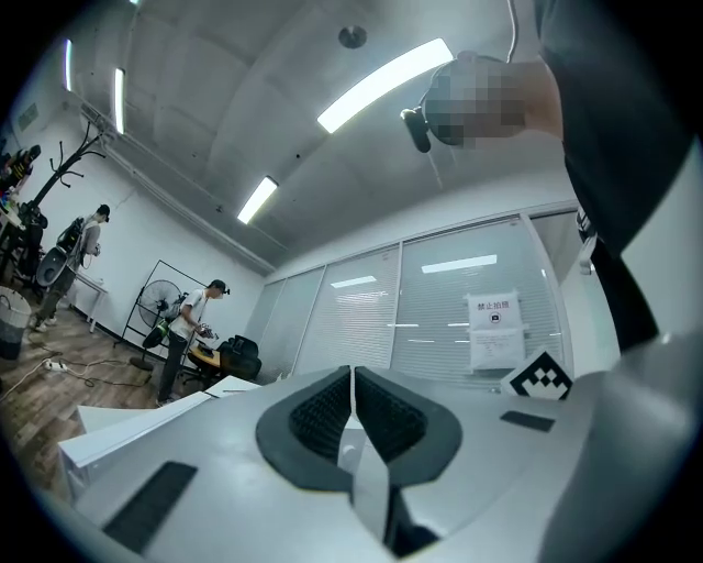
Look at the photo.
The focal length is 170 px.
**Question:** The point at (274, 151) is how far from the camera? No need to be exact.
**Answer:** Roughly 232 centimetres

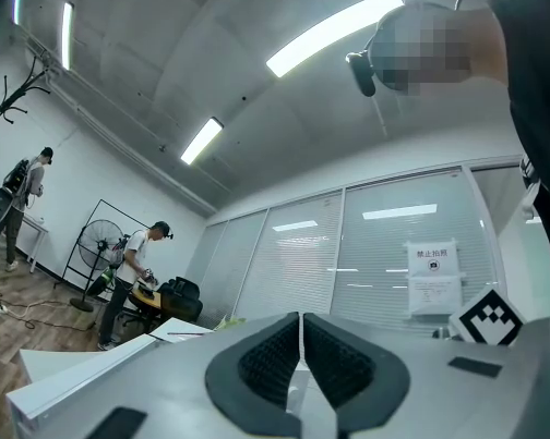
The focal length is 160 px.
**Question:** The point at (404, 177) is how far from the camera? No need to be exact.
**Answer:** Roughly 128 centimetres

